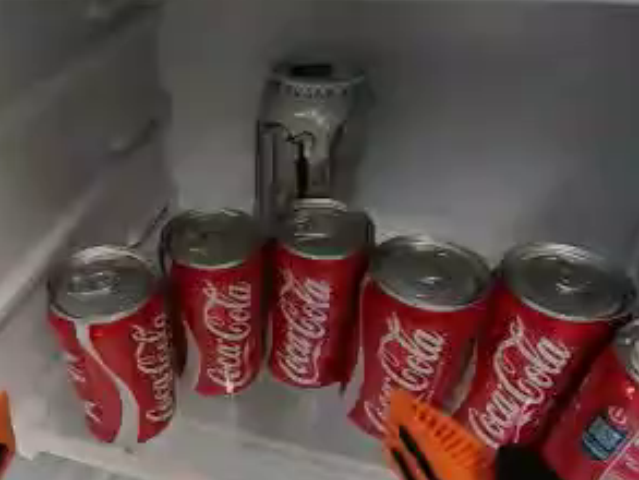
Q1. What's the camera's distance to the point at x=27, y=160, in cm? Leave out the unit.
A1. 25.7

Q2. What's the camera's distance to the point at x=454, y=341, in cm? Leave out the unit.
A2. 25.1

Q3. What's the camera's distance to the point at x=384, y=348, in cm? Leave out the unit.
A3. 25.7

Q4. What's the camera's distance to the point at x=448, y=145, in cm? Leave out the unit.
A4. 42.4

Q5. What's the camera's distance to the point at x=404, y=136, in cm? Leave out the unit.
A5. 42.4

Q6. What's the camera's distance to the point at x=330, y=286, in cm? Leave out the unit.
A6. 27.2

